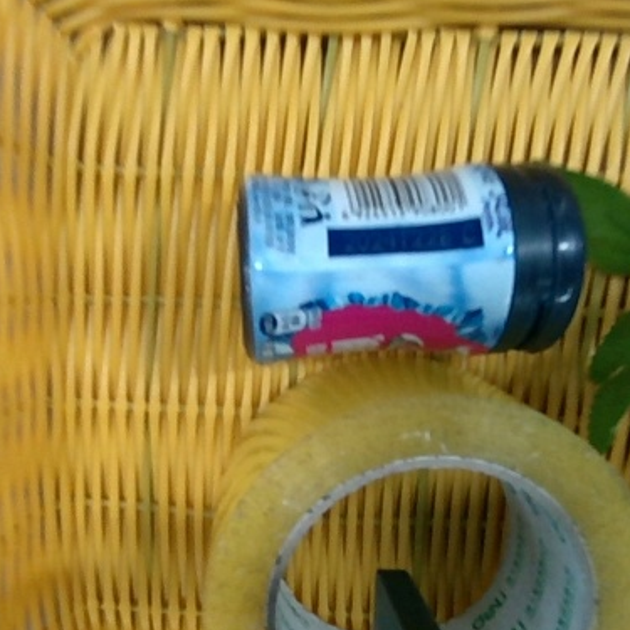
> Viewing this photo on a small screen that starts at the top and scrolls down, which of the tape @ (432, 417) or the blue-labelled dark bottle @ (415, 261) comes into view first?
the blue-labelled dark bottle
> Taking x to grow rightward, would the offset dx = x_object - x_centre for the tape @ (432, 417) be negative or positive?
positive
